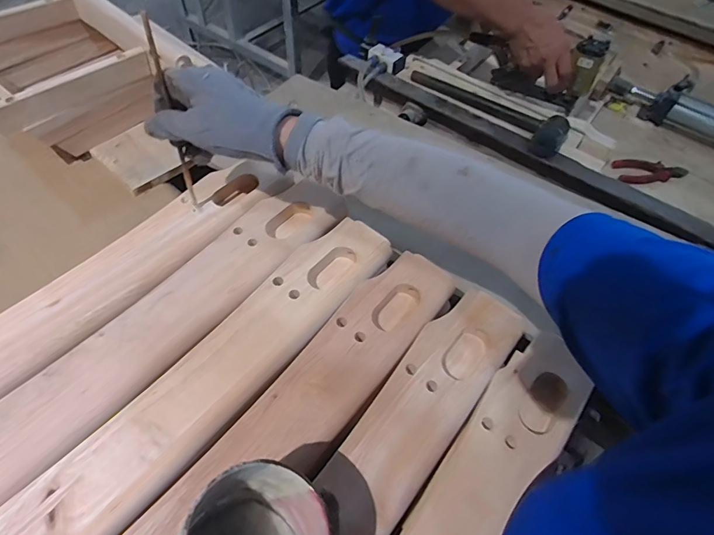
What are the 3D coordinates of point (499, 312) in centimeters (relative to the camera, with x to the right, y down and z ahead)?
(13.8, 4.4, 39.5)

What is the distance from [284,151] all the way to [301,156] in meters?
0.015

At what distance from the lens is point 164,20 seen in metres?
2.363

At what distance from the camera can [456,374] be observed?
38.0 centimetres

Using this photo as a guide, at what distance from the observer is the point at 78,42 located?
0.898m

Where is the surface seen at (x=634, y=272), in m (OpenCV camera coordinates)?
(0.164, 0.003, 0.242)

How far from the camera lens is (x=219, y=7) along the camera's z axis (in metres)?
2.148

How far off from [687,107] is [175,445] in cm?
114.7

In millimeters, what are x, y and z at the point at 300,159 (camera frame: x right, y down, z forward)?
(-45, -86, 325)

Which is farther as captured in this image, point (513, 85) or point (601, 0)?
point (601, 0)

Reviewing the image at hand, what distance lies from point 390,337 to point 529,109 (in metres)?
0.721

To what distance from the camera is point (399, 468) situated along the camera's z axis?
0.311 m

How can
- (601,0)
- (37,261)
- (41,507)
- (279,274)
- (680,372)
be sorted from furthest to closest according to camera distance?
(601,0) > (37,261) > (279,274) > (41,507) > (680,372)

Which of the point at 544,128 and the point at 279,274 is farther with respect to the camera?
the point at 544,128

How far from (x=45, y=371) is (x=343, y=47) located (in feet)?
3.181

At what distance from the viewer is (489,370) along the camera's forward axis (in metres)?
0.358

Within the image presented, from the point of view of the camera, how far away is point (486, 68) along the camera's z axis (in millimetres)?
1048

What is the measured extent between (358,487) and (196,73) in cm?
34.0

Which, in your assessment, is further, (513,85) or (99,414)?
(513,85)

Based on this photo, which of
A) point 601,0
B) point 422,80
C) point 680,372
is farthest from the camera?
point 601,0

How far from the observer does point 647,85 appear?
0.982 meters

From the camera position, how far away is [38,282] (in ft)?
2.134

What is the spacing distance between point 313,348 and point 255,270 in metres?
0.101
